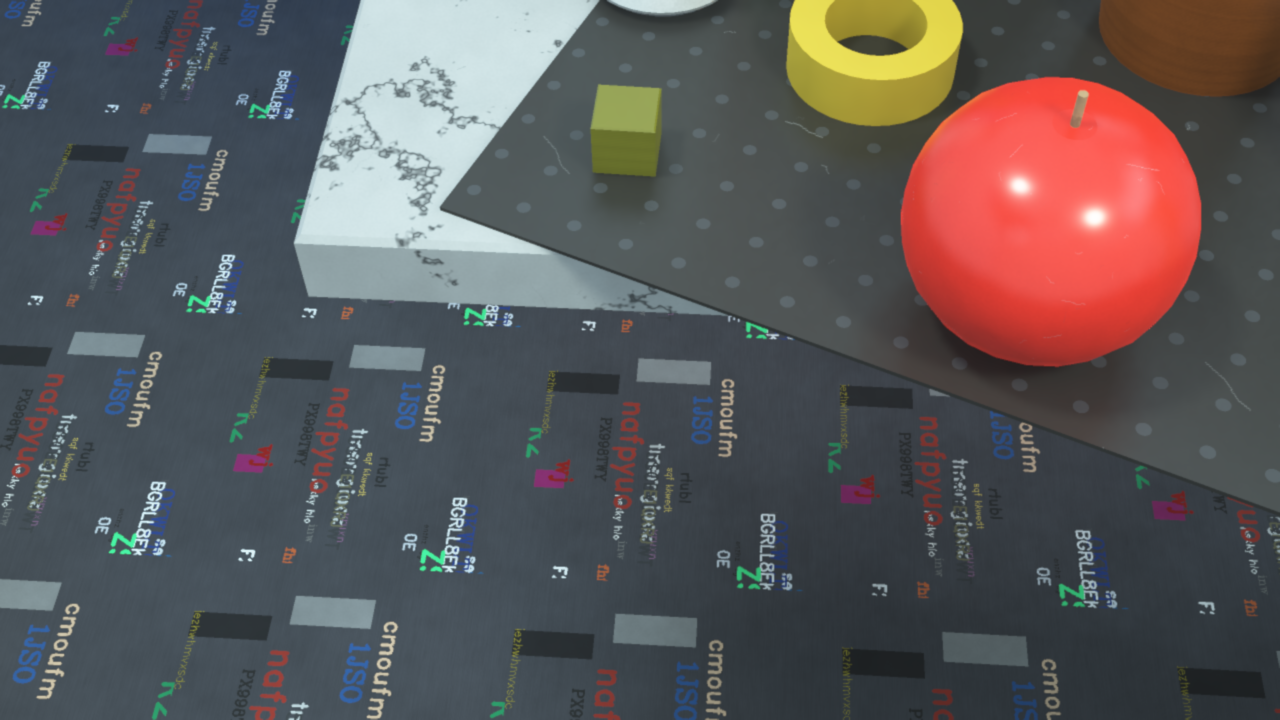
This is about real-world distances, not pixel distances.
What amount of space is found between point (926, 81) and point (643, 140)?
9.0cm

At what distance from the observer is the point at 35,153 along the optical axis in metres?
1.445

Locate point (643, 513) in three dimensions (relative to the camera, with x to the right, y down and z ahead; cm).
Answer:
(0.3, 11.7, 119.8)

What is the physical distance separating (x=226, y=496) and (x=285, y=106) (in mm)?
435

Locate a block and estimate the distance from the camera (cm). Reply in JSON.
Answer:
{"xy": [626, 130], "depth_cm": 46.5}

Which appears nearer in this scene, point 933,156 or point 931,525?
point 933,156

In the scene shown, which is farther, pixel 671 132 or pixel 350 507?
pixel 350 507

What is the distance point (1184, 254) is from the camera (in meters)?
0.394

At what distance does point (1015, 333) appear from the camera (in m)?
0.398

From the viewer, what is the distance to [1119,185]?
38.2 cm

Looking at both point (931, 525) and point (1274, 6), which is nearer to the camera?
point (1274, 6)

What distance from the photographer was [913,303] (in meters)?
0.447

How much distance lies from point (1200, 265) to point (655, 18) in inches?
7.55

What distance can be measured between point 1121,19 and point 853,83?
9.1 centimetres

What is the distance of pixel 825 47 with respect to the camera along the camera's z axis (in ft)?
1.594

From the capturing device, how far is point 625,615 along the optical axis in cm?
114.5

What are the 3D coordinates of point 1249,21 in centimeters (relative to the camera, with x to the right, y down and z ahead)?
(18.1, -10.1, 46.8)

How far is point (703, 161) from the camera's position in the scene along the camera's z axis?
48.3 cm
